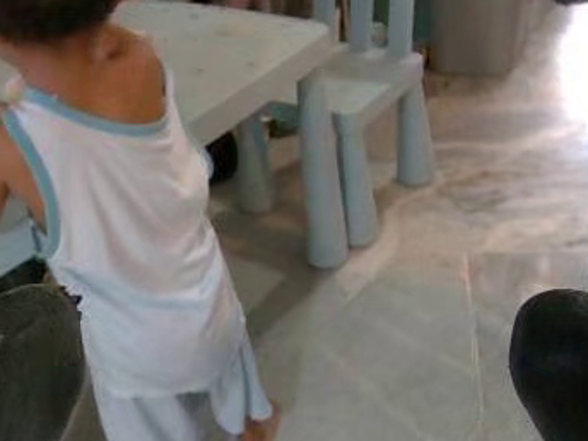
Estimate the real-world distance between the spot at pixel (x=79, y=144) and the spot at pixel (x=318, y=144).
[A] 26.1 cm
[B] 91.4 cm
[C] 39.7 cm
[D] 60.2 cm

[D]

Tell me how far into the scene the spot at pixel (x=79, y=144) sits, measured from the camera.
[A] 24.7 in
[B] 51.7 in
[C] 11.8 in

[A]

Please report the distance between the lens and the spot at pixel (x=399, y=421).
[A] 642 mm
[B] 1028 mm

[B]

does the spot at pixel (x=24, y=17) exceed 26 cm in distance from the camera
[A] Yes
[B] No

[A]

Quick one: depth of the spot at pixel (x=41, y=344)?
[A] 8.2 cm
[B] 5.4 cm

[A]

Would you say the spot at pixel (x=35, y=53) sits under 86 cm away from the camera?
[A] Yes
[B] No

[A]

